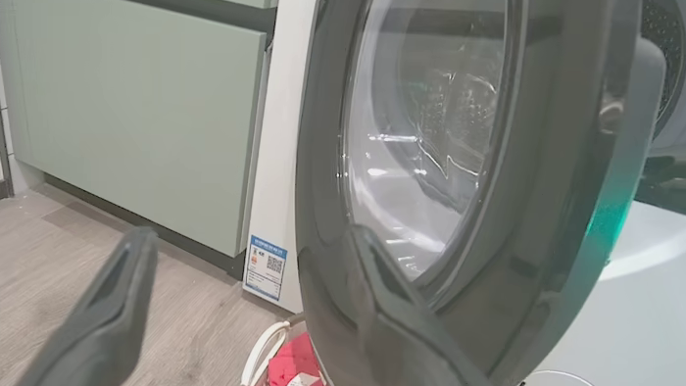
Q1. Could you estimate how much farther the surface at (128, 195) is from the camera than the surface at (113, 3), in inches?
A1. 7.0 inches.

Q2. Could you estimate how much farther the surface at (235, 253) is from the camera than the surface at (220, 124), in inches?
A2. 4.3 inches.

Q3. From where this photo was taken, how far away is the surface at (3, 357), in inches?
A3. 25.9 inches.

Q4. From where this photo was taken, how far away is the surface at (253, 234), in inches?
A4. 30.8 inches.

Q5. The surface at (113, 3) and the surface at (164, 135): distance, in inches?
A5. 8.6 inches.

